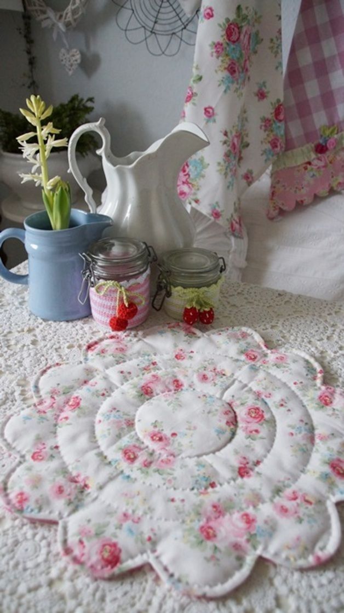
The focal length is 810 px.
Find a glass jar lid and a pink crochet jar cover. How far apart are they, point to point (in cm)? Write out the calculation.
Glass jar lid: pixel (191, 267), depth ≈ 103.1 cm
Pink crochet jar cover: pixel (110, 301), depth ≈ 100.0 cm
Offset across the image ≈ 11.1 cm
Depth offset = 103.1 - 100.0 = 3.1 cm
Distance = sqrt(offset across the image^2 + depth offset^2) = sqrt(11.1^2 + 3.1^2) = 11.5 cm
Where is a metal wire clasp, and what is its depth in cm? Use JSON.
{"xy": [86, 278], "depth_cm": 101.2}
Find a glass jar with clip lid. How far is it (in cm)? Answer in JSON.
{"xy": [118, 281], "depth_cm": 99.5}
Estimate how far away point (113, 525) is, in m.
0.742
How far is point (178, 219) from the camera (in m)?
1.077
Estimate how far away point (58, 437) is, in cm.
82.8
